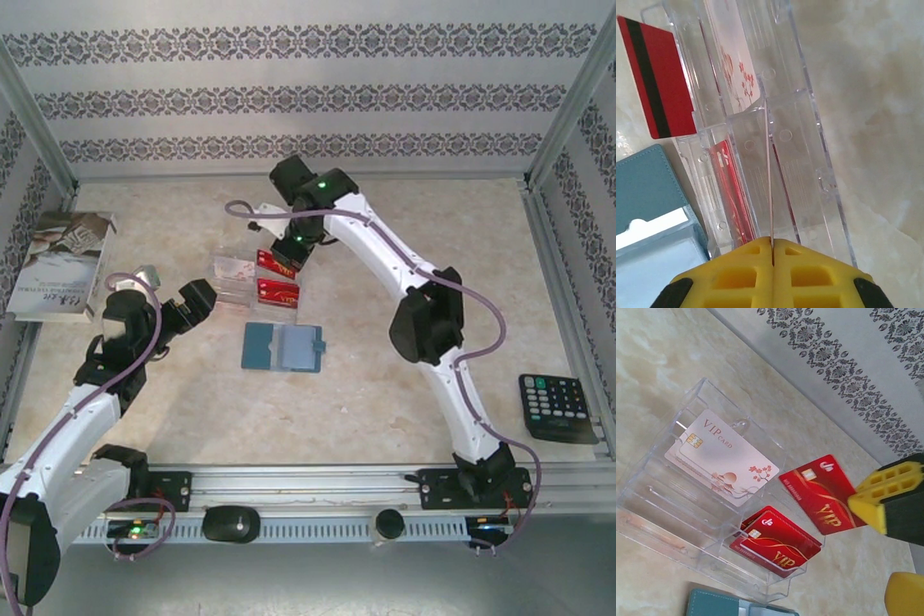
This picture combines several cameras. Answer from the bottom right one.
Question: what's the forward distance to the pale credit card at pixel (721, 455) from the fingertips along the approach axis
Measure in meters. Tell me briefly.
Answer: 0.152 m in the pointing direction.

